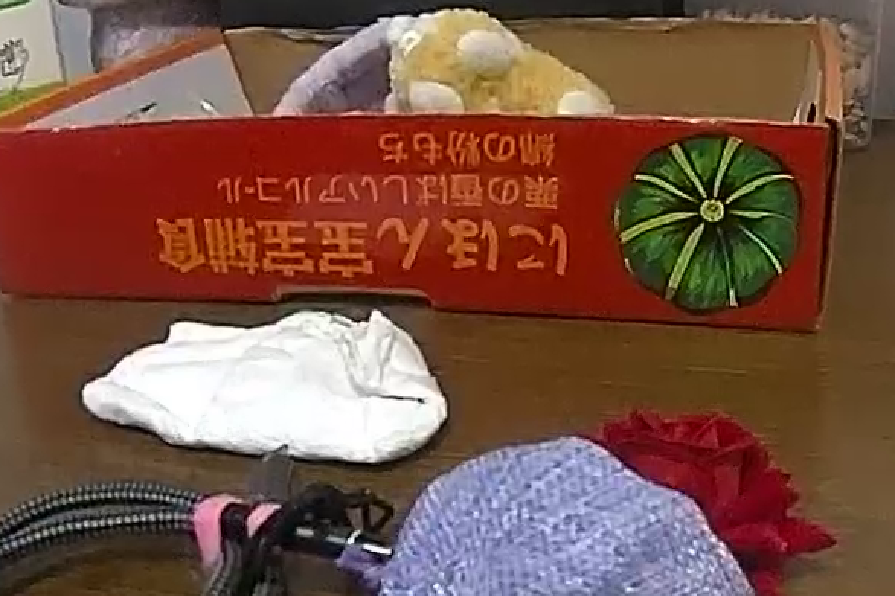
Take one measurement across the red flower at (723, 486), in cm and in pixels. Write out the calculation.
Physical size ≈ 4.2 cm
Edges: (652, 413), (791, 556)
Apparent size = sqrt((791 - 652)^2 + (556 - 413)^2) = 199 px
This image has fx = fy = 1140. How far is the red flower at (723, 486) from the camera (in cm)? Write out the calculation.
Distance from the camera = focal length * physical size / apparent size = 1140 * 4.2 / 199 = 24.1 cm
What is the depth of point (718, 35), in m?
0.530
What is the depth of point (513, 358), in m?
0.353
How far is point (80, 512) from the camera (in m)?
0.254
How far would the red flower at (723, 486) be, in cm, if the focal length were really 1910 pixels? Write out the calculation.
Distance from the camera = focal length * physical size / apparent size = 1910 * 4.2 / 199 = 40.3 cm
